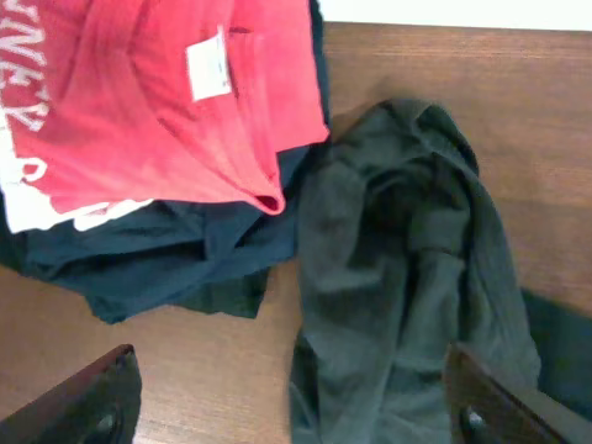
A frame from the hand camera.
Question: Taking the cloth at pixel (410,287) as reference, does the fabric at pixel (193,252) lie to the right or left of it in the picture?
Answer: Left.

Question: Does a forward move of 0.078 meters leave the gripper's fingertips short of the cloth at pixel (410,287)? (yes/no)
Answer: Yes.

